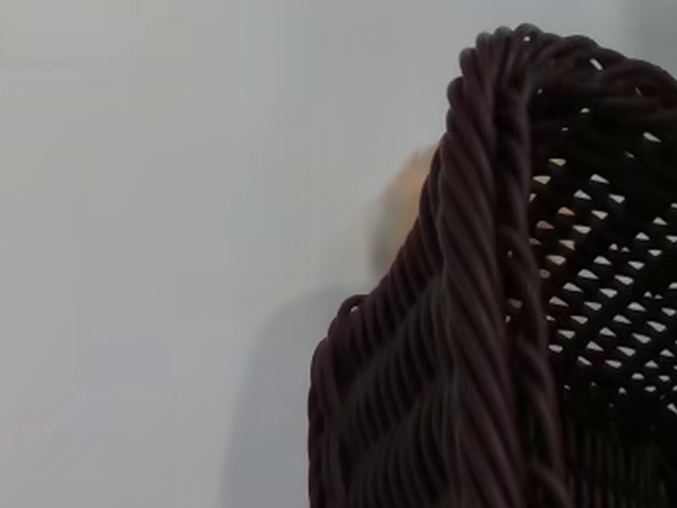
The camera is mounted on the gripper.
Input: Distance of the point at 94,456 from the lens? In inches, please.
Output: about 15.2 inches
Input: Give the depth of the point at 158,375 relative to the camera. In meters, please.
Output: about 0.399 meters
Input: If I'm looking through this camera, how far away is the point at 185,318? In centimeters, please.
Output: about 40.9 centimeters
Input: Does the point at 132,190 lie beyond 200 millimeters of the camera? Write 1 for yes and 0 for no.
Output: 1
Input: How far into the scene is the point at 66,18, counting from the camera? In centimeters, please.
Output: about 45.8 centimeters
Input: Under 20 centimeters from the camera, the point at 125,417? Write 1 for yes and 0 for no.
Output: 0
